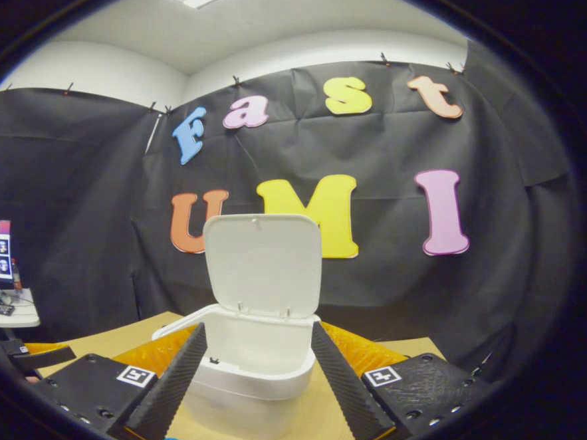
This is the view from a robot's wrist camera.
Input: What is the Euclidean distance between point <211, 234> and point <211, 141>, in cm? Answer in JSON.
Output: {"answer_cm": 75.1}
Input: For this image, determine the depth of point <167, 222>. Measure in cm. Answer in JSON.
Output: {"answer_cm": 86.4}
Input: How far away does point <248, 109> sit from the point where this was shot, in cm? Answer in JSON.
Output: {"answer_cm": 84.8}
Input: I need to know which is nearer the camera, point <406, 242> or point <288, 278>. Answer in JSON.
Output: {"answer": "point <288, 278>"}
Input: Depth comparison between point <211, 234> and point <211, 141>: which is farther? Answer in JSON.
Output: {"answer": "point <211, 141>"}
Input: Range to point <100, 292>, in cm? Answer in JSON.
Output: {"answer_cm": 65.5}
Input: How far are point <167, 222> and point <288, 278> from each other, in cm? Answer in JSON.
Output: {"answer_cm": 80.2}
